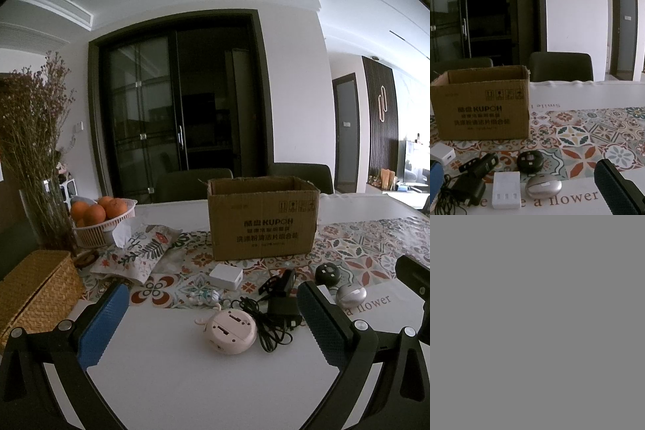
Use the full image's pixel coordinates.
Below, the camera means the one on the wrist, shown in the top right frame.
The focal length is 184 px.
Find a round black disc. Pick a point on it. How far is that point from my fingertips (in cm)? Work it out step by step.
Where the fingertips would meet: at (519, 159), depth ≈ 12.9 cm
Round black disc: at (530, 161), depth ≈ 34.1 cm
Ahead = object depth − fingertip depth = 34.1 − 12.9 = 21.2 cm
Right of the fingertips ≈ 2.3 cm
Down from the fingertips ≈ 6.5 cm
Distance = √(ahead² + right² + down²) = √(21.2² + 2.3² + 6.5²) = 22.3 cm
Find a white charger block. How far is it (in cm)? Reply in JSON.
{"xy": [505, 190], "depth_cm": 29.0}
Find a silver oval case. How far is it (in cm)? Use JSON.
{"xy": [543, 185], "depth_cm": 28.1}
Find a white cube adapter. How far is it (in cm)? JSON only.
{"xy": [442, 154], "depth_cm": 36.8}
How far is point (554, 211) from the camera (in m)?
0.263
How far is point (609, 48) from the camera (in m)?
3.388
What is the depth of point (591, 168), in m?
0.343
